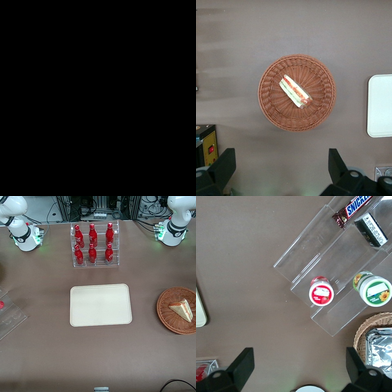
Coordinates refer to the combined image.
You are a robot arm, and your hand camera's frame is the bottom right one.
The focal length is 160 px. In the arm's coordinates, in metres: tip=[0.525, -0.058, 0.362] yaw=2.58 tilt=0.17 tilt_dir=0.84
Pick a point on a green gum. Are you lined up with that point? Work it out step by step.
Green gum: pixel (375, 290)
Going straight down, the gripper lands at: (308, 291)
Gap right in the image ≈ 0.121 m
Gap up in the image ≈ 0.018 m
Image right, in the arm's axes = (cos(yaw), sin(yaw)) = (cos(2.58), sin(2.58)) = (-0.846, 0.533)
Image up, in the arm's axes = (-sin(yaw), cos(yaw)) = (-0.533, -0.846)
Move = gap right × image right + gap up × image up = 0.121 × (-0.846, 0.533) + 0.018 × (-0.533, -0.846) = (-0.112, 0.049) m
Goal = tip + move = (0.525, -0.058) + (-0.112, 0.049) = (0.413, -0.009) m
Length of the move = √((-0.112)² + 0.049²) = 0.122 m
Lined up (within 0.02 m)? 0.122 ≥ 0.02, so no
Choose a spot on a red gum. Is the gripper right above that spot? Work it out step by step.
Red gum: pixel (321, 292)
Going straight down, the gripper lands at: (308, 291)
Gap right in the image ≈ 0.027 m
Gap up in the image ≈ -0.003 m
Image right, in the arm's axes = (cos(yaw), sin(yaw)) = (cos(2.58), sin(2.58)) = (-0.846, 0.533)
Image up, in the arm's axes = (-sin(yaw), cos(yaw)) = (-0.533, -0.846)
Move = gap right × image right + gap up × image up = 0.027 × (-0.846, 0.533) + (-0.003) × (-0.533, -0.846) = (-0.021, 0.017) m
Goal = tip + move = (0.525, -0.058) + (-0.021, 0.017) = (0.504, -0.041) m
Length of the move = √((-0.021)² + 0.017²) = 0.027 m
Lined up (within 0.02 m)? 0.027 ≥ 0.02, so no
